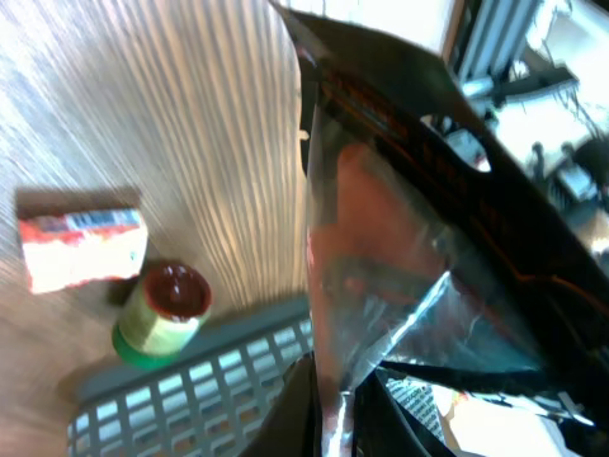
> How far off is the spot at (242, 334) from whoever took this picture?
53.4 centimeters
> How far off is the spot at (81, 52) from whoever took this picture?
21.5 centimeters
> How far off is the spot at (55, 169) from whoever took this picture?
26.4 centimeters
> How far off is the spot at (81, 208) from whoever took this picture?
29.8 centimeters
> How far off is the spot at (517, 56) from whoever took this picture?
34.1 centimeters
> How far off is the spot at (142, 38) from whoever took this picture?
22.1 centimeters
